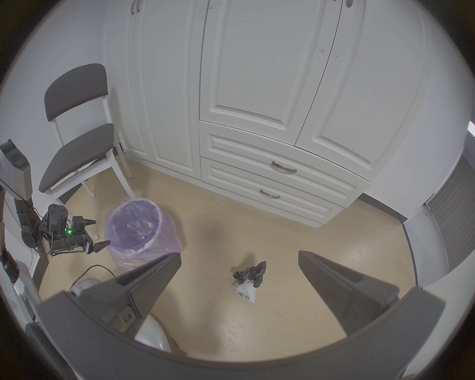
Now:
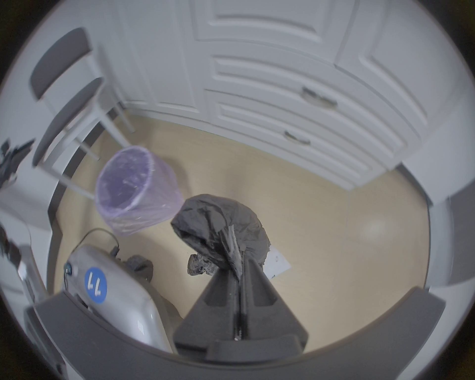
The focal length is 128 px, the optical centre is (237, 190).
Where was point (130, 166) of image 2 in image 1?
[136, 213]
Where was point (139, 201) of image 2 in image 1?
[151, 245]
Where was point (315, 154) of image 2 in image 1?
[284, 204]
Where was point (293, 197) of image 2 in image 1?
[270, 240]
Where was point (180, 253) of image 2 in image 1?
[175, 289]
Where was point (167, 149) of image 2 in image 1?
[163, 198]
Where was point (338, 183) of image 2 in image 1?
[307, 225]
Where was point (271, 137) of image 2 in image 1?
[250, 194]
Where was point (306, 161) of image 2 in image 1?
[278, 210]
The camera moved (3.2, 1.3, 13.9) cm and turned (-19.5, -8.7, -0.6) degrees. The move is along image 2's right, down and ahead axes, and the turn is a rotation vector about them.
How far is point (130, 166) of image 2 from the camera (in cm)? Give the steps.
In image 1: (136, 213)
Lens distortion: too large to triangulate
Depth: about 37.1 cm
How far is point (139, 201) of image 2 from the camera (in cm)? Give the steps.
In image 1: (151, 245)
Lens distortion: too large to triangulate
Depth: about 27.2 cm
